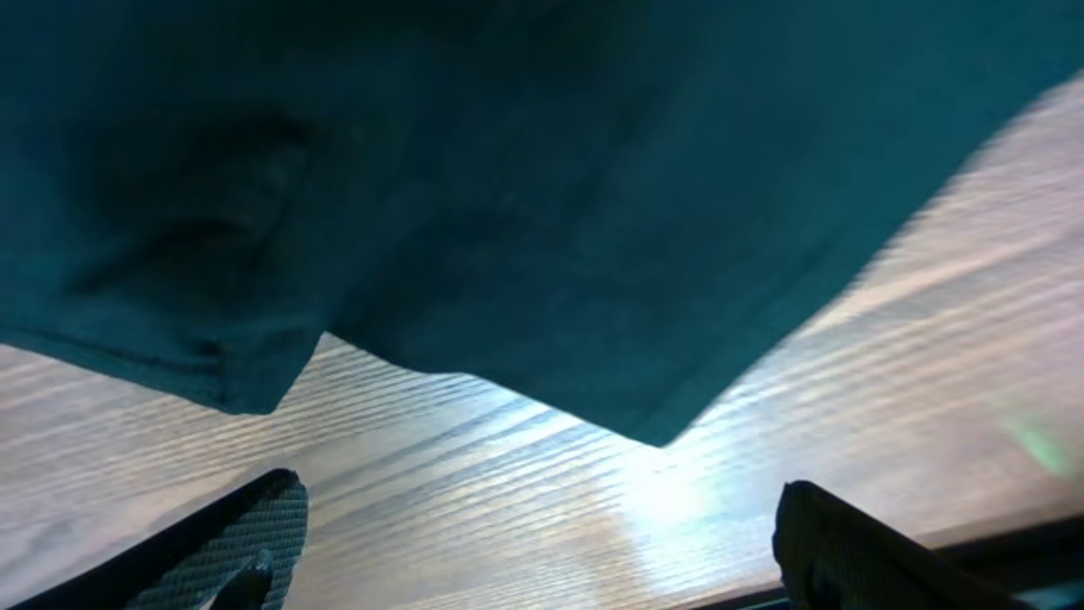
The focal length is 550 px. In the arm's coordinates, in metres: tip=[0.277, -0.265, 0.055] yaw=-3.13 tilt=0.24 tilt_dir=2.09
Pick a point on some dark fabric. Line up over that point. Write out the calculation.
Dark fabric: pixel (554, 194)
Going straight down, the gripper lands at: (513, 287)
Offset right in the picture ≈ 0.010 m
Offset up in the picture ≈ 0.027 m
Picture right, in the arm's axes = (cos(yaw), sin(yaw)) = (cos(-3.13), sin(-3.13)) = (-1.000, -0.012)
Picture up, in the arm's axes = (-sin(yaw), cos(yaw)) = (0.012, -1.000)
Move = offset right × picture right + offset up × picture up = 0.010 × (-1.000, -0.012) + 0.027 × (0.012, -1.000) = (-0.010, -0.027) m
New position = tip + move = (0.277, -0.265) + (-0.010, -0.027) = (0.267, -0.292) m
Distance to move = √((-0.010)² + (-0.027)²) = 0.029 m
Lined up already (within 0.02 m)? 0.029 ≥ 0.02, so no
